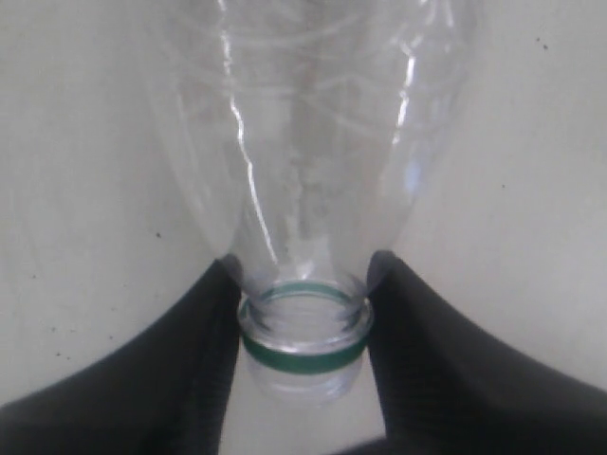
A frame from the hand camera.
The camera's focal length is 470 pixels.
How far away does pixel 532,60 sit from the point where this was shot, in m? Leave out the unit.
0.137
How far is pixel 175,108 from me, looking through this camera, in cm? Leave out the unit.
12.2
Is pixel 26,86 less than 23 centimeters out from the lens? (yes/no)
Yes.
